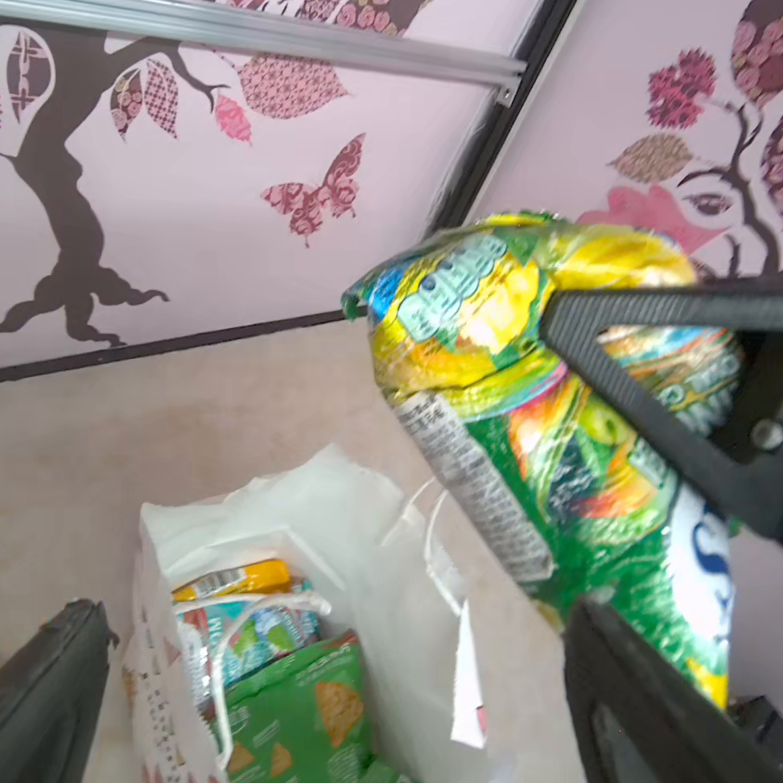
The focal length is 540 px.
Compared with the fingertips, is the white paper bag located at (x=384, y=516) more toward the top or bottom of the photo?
The white paper bag located at (x=384, y=516) is nearer the top of the photo than the fingertips.
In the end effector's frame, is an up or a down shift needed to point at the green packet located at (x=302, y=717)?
Move the gripper down.
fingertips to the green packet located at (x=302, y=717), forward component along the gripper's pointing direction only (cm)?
Roughly 17.5 centimetres ahead of the tips.
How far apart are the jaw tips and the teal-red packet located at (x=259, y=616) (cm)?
roughly 41.3 centimetres
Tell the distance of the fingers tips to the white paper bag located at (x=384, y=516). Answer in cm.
I estimate 32.1 centimetres.
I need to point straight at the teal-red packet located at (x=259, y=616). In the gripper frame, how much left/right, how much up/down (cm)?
Shift 5.6 centimetres left and 32.8 centimetres down.
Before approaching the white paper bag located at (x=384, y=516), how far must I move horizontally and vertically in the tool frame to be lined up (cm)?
Shift 4.5 centimetres right and 21.2 centimetres down.
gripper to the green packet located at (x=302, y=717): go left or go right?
Easy: left.
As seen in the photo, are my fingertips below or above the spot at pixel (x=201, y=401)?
The fingertips appear below the spot at pixel (x=201, y=401) in the photo.
